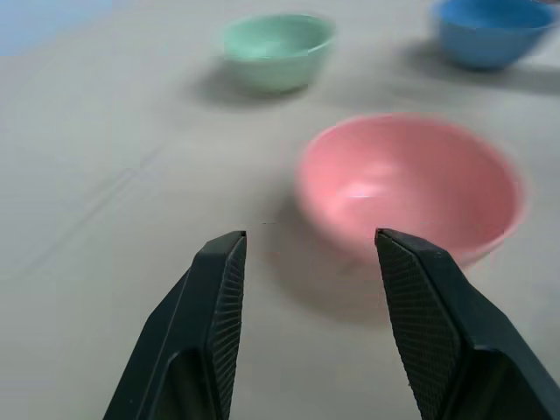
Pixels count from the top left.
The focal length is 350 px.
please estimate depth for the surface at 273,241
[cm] 24 centimeters
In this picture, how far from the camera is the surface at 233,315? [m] 0.07 meters
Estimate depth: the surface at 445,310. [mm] 62 millimeters
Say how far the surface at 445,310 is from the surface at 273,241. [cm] 18 centimeters
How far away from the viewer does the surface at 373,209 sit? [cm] 25 centimeters
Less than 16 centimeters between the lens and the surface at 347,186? nope
